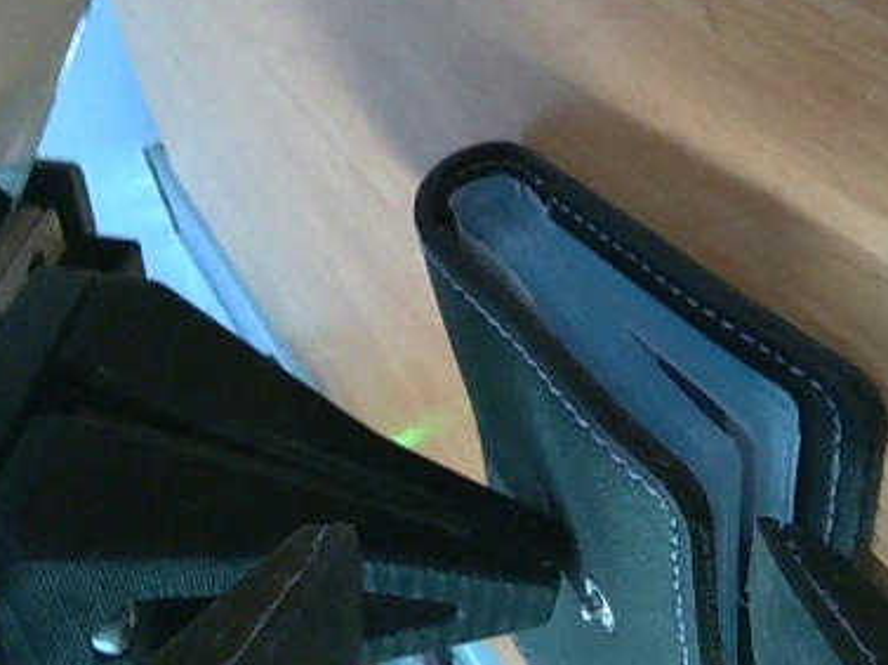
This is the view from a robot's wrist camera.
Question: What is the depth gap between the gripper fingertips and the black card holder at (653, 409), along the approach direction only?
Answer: 1.7 centimeters

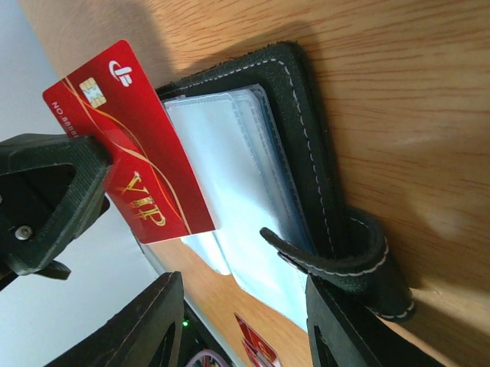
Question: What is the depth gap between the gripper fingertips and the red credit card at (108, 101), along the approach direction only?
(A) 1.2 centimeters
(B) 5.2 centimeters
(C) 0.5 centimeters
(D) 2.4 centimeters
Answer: B

